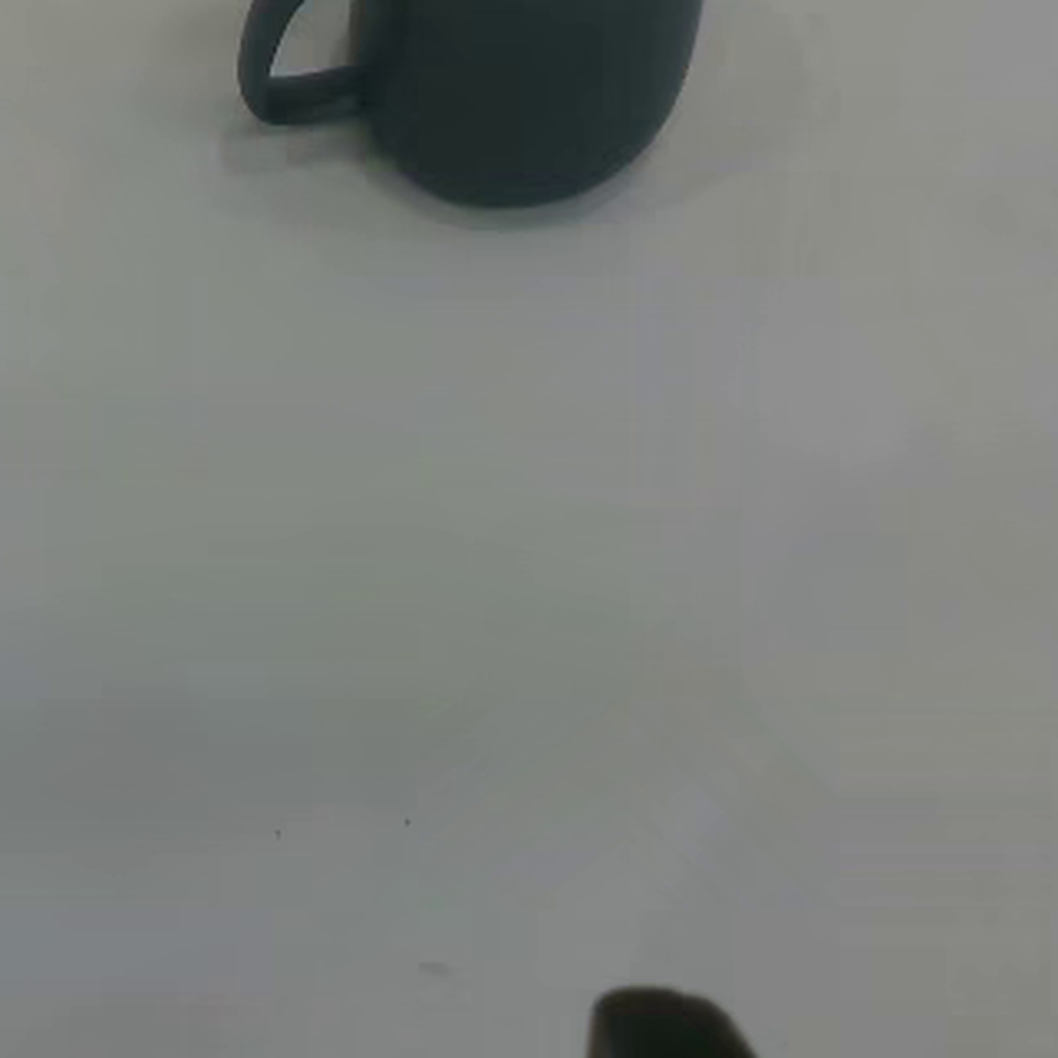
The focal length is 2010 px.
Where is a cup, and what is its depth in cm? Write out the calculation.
Location: (538, 21)
Endpoints: (242, 31), (697, 31)
Apparent size = 697 - 242 = 455 px
Real size ≈ 11.9 cm
Distance = focal length × real size / apparent size = 2010 × 11.9 / 455 = 52.6 cm
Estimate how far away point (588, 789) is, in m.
0.504
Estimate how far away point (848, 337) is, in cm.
56.1
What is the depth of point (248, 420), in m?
0.545
